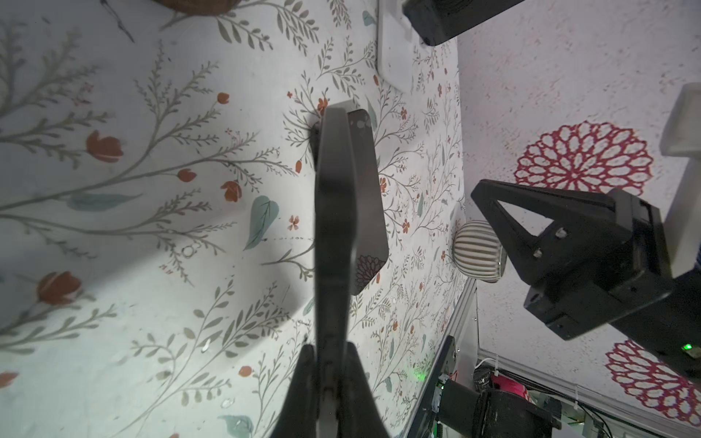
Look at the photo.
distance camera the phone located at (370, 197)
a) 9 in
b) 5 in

a

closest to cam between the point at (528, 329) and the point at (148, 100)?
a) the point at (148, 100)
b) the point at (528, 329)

a

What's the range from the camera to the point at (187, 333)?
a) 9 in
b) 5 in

b

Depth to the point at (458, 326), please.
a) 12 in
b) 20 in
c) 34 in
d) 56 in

b

